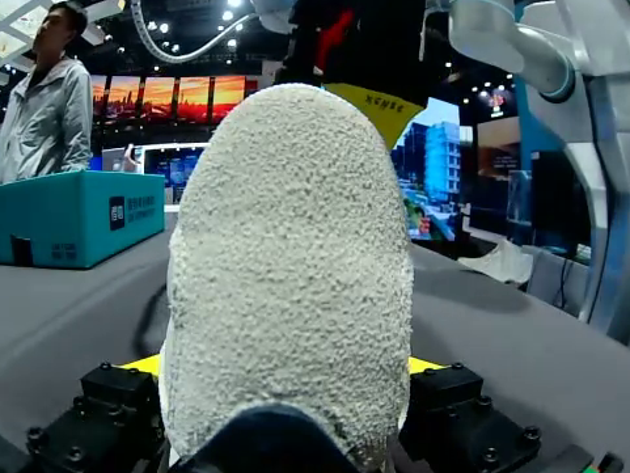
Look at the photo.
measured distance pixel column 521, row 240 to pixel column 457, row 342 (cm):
221
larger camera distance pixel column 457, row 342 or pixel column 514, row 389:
pixel column 457, row 342
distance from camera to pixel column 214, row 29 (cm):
377
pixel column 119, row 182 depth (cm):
38
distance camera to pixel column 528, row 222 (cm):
170
